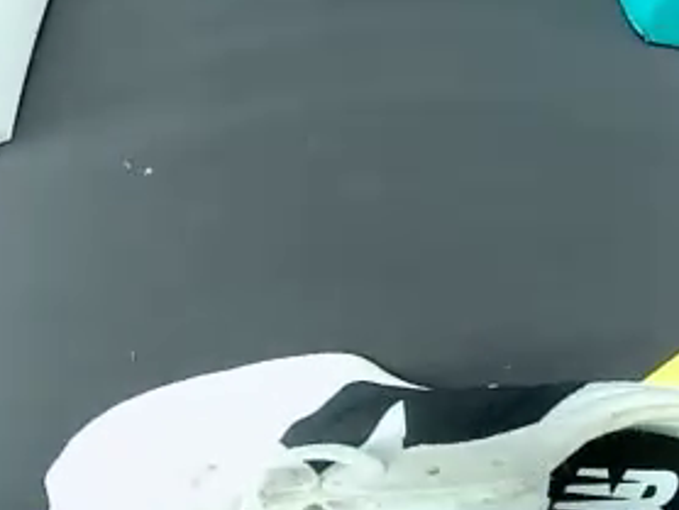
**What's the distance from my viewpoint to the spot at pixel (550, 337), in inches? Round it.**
8 inches

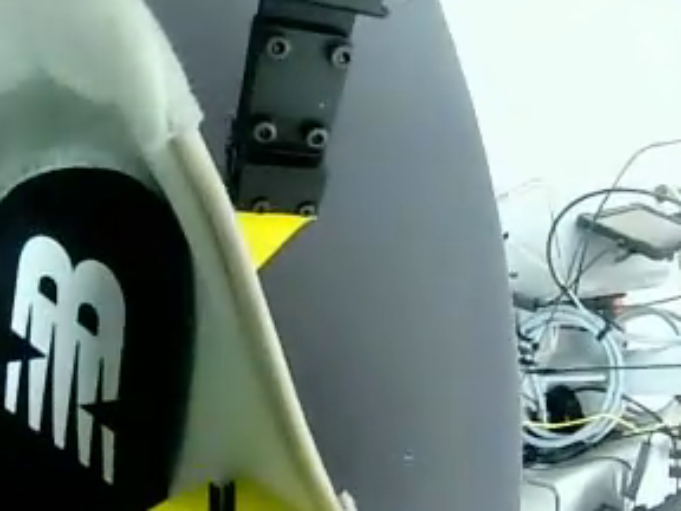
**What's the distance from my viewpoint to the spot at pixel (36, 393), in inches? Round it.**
4 inches

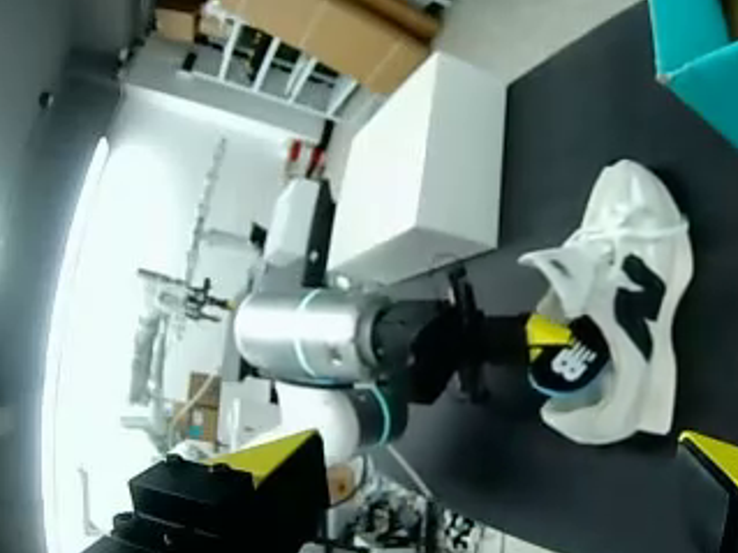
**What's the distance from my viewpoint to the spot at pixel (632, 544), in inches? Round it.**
15 inches

